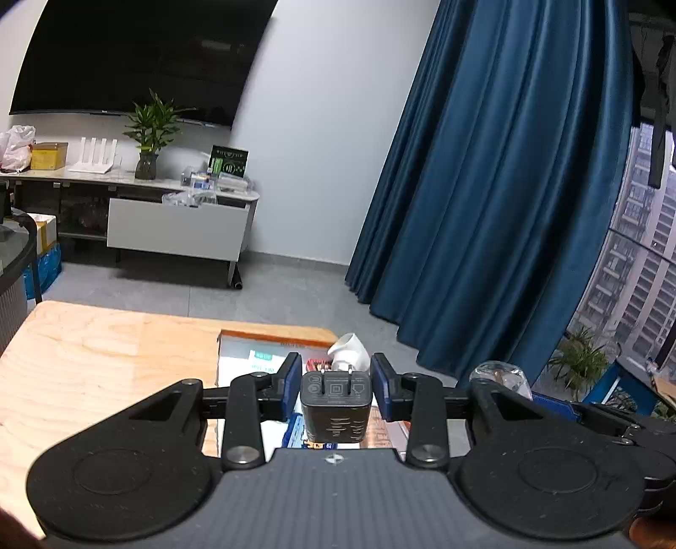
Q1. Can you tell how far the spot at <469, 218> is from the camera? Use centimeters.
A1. 124.3 centimeters.

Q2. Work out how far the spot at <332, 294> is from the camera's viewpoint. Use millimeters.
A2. 1794 millimeters.

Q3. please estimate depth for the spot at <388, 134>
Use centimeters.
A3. 172.3 centimeters.

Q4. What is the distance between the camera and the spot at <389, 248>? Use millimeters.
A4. 1692 millimeters.

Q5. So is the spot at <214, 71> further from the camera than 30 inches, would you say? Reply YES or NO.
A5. YES.

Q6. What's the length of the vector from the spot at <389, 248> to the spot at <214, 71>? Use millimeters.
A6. 1337 millimeters.

